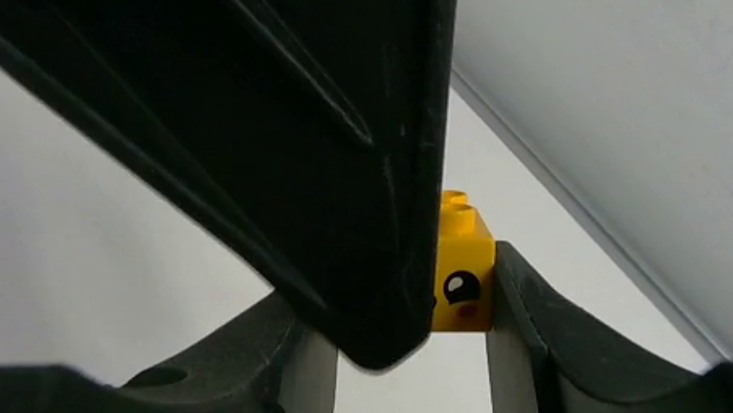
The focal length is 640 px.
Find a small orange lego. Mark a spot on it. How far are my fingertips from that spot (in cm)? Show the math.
Where the fingertips would meet: pixel (413, 261), depth ≈ 14.9 cm
Small orange lego: pixel (464, 286), depth ≈ 12.6 cm
Ahead = object depth - fingertip depth = 12.6 - 14.9 = -2.3 cm
Right of the fingertips ≈ 1.0 cm
Down from the fingertips ≈ 0.2 cm
Distance = √(ahead² + right² + down²) = √((-2.3)² + 1.0² + 0.2²) = 2.5 cm
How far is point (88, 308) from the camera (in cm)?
38.9
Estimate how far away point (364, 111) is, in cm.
8.8
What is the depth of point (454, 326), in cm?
12.7
